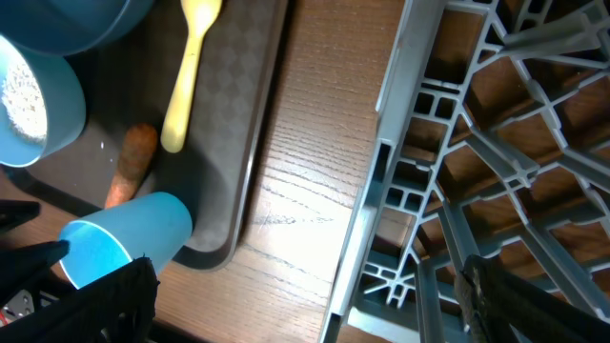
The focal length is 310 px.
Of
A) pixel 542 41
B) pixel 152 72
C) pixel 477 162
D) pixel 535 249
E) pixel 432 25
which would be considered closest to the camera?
pixel 432 25

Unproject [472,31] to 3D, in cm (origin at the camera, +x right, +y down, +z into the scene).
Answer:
(10.3, -8.4, 18.6)

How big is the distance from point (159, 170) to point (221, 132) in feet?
0.262

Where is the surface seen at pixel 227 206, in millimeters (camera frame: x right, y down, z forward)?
(-68, 33, 281)

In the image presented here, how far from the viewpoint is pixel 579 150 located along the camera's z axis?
0.179m

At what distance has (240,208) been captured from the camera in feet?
0.879

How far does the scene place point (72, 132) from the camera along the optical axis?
0.283m

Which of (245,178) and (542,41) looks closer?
(542,41)

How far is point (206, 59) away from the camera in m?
0.243

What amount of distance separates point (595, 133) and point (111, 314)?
25.6 centimetres

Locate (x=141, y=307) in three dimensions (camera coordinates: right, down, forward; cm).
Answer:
(-4.6, 3.9, 8.8)

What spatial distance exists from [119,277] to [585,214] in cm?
24.4

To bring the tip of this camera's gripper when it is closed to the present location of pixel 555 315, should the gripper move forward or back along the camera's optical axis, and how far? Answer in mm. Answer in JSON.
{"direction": "back", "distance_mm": 32}

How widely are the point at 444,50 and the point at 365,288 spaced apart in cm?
18.4

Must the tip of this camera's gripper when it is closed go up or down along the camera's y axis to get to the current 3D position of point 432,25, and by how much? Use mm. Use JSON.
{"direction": "up", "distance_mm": 87}

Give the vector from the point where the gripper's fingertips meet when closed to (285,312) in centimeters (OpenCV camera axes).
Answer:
(-1.6, 10.7, 21.1)

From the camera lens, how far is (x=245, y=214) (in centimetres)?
28.3

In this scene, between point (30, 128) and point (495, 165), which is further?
point (30, 128)

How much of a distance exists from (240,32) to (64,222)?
314mm

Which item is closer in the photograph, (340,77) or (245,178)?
(340,77)

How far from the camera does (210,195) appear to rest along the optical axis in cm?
28.3

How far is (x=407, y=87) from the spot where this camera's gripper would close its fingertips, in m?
0.081

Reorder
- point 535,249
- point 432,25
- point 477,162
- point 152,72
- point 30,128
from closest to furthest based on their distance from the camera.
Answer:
point 432,25 < point 535,249 < point 477,162 < point 152,72 < point 30,128

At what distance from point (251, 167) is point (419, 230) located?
14.3 cm

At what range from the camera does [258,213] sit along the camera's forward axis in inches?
10.96

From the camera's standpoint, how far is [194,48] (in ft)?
0.784

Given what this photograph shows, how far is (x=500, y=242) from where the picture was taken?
8.19 inches
